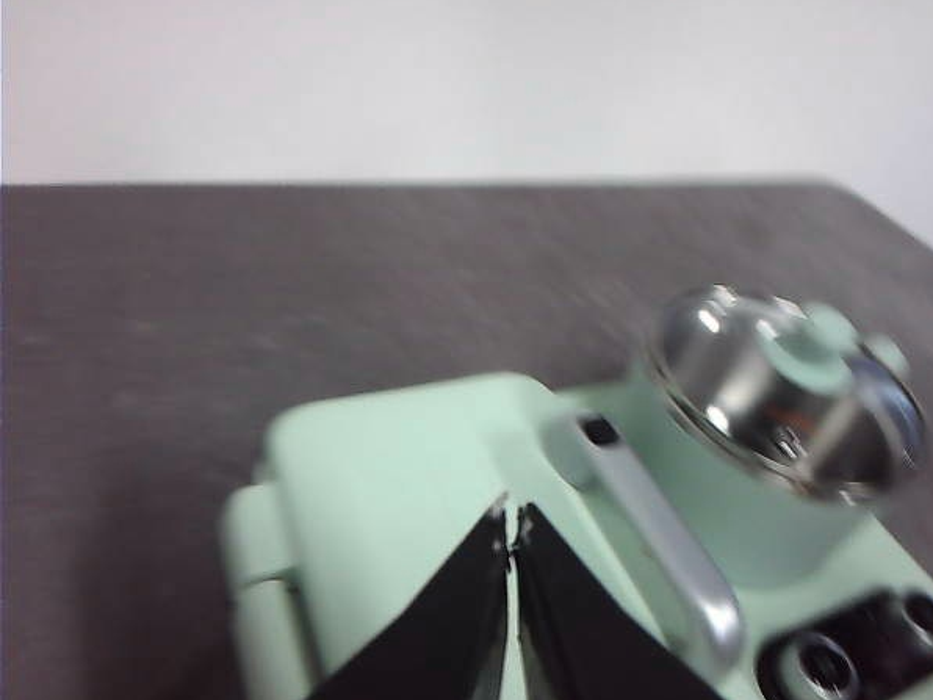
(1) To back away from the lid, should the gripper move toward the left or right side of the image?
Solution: left
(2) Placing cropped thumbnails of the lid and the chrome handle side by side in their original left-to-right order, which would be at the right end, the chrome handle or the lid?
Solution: the lid
